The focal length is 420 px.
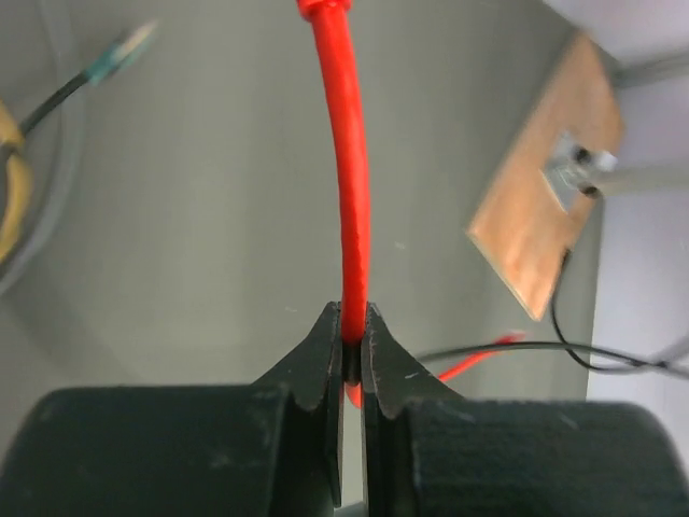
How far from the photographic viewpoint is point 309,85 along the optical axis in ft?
1.344

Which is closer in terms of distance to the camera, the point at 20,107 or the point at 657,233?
the point at 20,107

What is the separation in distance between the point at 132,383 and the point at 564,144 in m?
0.668

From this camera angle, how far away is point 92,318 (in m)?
0.318

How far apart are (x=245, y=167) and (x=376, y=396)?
341mm

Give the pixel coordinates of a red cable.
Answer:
[347,162]

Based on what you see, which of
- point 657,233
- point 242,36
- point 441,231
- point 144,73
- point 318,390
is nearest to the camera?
point 318,390

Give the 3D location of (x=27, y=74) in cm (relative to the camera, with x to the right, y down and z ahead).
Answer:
(-22.2, -12.7, 28.6)

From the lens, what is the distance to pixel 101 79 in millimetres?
311

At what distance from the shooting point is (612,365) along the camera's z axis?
2.598 ft

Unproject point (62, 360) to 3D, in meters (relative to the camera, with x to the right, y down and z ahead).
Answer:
(-0.214, 0.075, 0.310)

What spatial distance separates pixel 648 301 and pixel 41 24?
912 millimetres

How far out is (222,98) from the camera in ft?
1.191

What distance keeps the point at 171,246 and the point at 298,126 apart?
0.164m

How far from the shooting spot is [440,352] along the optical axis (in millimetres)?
544

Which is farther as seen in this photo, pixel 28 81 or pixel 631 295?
pixel 631 295

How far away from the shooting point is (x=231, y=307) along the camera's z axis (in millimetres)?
381

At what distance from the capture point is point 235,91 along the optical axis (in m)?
0.369
